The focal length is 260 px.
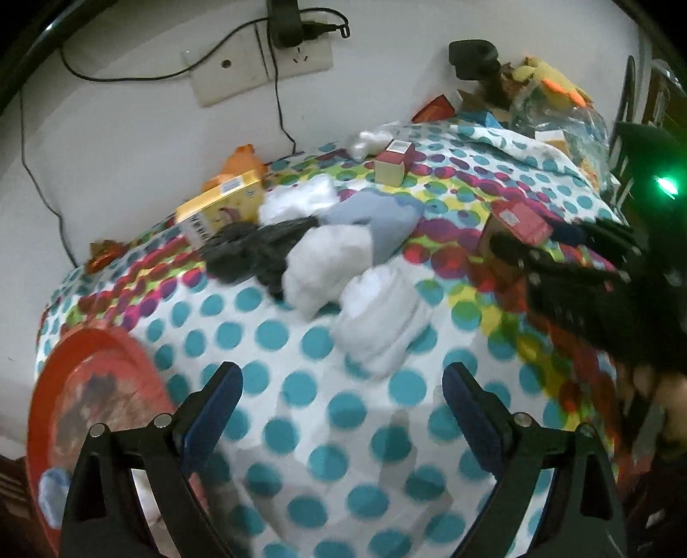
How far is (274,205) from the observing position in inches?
8.05

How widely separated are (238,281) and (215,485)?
0.542 ft

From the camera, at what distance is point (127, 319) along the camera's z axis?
0.684 feet

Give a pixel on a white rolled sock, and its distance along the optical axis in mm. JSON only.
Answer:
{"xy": [382, 318], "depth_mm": 138}

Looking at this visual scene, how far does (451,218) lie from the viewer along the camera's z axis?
0.754 feet

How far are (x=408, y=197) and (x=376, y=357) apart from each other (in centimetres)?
15.4

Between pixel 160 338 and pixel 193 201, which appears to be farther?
pixel 193 201

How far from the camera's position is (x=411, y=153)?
27.0 centimetres

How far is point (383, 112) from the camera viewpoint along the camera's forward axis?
33.6cm

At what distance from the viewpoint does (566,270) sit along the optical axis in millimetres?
107

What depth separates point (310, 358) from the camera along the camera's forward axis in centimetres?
17.2

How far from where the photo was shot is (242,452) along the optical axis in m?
0.14

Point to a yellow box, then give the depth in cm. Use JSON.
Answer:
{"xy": [221, 204], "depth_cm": 21.2}

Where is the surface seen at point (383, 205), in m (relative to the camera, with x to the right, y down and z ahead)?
(0.034, -0.070, 0.207)

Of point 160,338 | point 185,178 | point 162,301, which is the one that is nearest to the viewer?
point 160,338

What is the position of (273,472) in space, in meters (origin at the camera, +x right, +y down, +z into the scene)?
(-0.042, 0.111, 0.131)

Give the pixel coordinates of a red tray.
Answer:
(99, 386)

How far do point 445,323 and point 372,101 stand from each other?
1.094 feet

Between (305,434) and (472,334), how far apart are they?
0.13 metres

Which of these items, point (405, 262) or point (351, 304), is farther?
point (405, 262)
